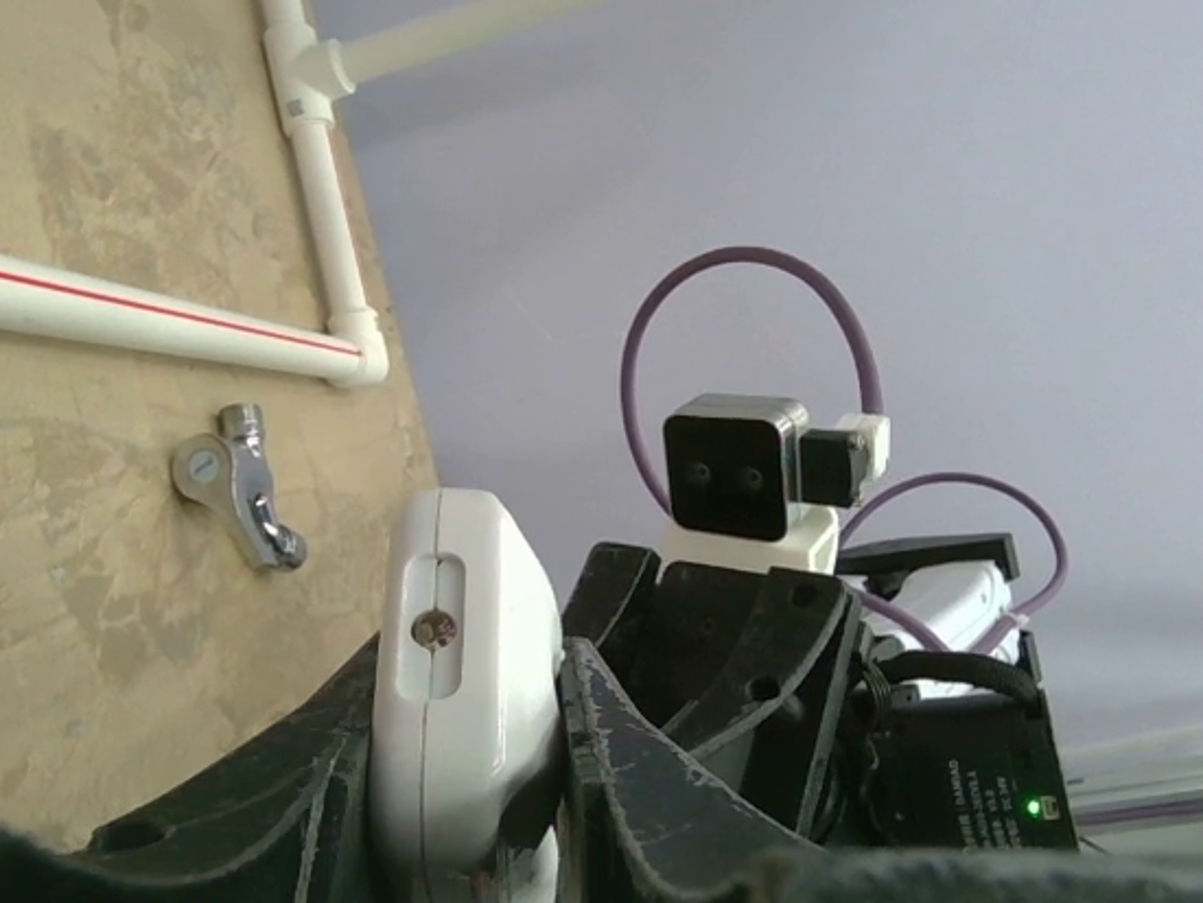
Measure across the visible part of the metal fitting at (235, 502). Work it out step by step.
Real span ≈ 6.3 cm
Edges: (213, 433), (257, 568)
Apparent span = √((257 − 213)² + (568 − 433)²) = 142 px
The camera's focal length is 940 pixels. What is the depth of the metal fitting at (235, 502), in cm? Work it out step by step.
Distance from the camera = focal length × real span / apparent span = 940 × 6.3 / 142 = 41.7 cm
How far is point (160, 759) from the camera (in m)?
0.360
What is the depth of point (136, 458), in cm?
38.6
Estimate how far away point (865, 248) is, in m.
0.727
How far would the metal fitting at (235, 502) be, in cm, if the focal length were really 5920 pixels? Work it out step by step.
Distance from the camera = focal length × real span / apparent span = 5920 × 6.3 / 142 = 262.6 cm
